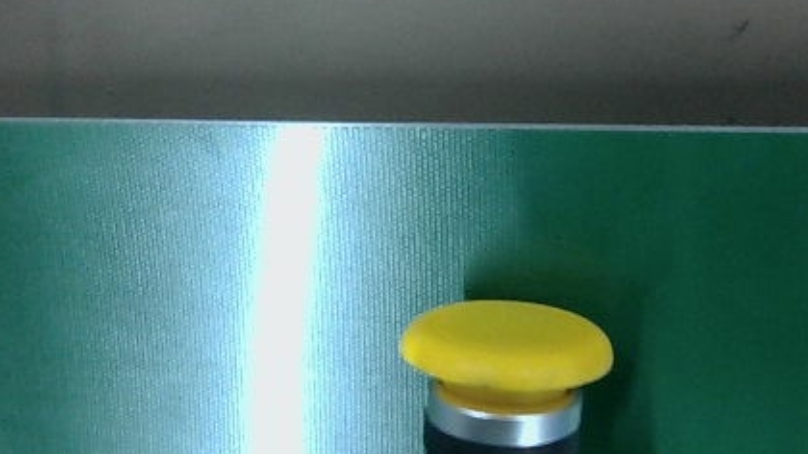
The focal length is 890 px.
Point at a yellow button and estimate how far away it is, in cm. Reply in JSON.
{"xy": [499, 354], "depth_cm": 16.2}
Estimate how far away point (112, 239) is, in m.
0.196
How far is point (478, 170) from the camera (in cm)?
18.2
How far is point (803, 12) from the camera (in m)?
0.235
